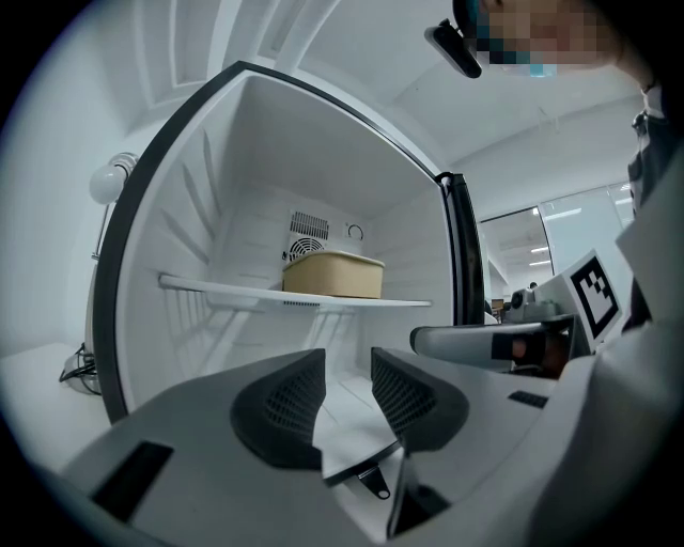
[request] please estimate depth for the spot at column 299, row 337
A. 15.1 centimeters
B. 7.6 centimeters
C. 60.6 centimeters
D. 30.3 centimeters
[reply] D.
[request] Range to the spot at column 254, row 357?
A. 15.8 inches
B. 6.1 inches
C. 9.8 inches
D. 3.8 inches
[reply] C.
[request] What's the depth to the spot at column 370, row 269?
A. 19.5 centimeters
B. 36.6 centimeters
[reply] A.
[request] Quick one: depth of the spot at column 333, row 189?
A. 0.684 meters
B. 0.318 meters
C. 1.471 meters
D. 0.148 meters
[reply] B.
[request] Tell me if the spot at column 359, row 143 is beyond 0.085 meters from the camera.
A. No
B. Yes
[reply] B.
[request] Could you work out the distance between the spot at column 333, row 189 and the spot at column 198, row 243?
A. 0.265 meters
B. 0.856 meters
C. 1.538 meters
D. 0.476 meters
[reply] A.
